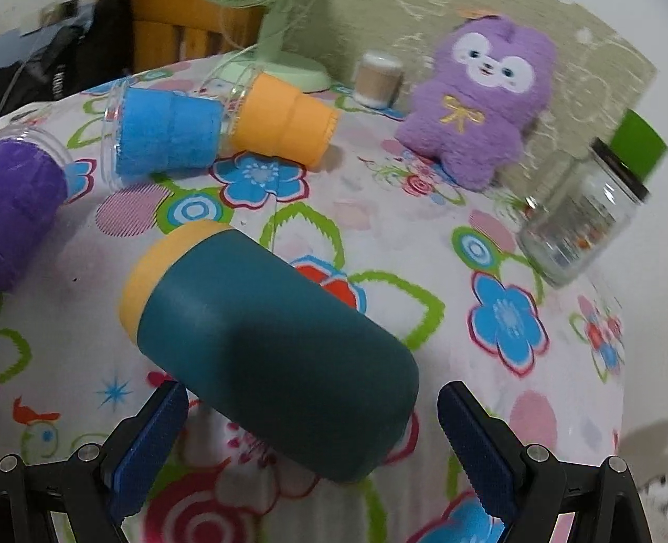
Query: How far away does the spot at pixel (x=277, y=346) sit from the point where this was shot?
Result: 0.096 m
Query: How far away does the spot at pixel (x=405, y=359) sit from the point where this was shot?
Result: 0.115 m
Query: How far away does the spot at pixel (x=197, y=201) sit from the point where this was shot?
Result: 0.202 m
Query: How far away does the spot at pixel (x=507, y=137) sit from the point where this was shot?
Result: 0.283 m
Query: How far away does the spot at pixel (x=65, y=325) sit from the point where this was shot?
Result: 0.123 m
